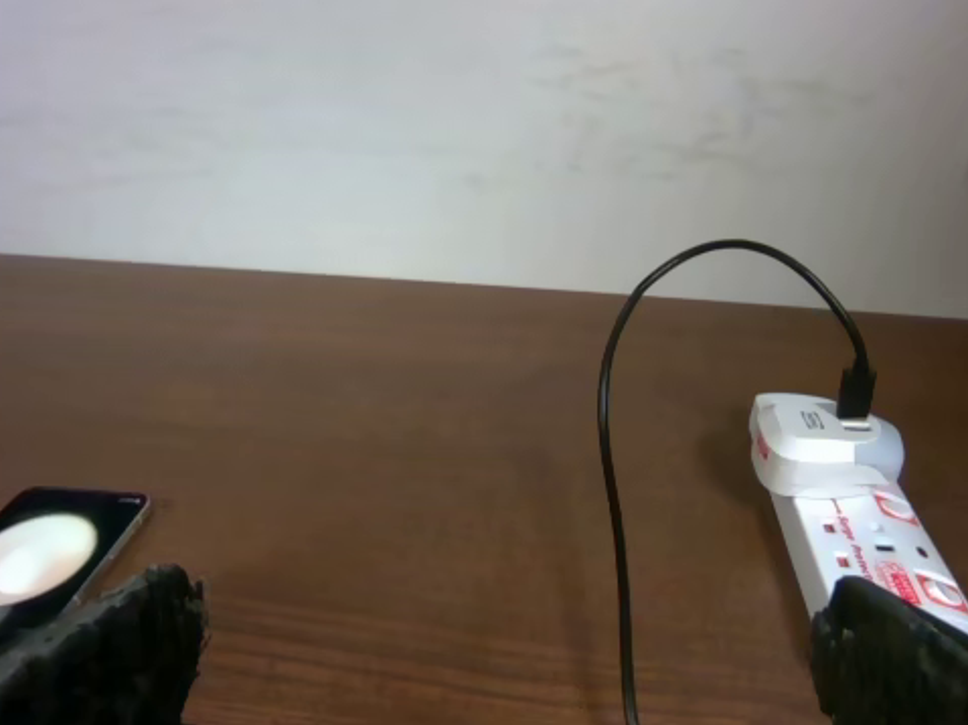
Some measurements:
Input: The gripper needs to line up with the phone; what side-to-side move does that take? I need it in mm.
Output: It's 230 mm left.
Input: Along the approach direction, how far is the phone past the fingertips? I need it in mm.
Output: Roughly 163 mm.
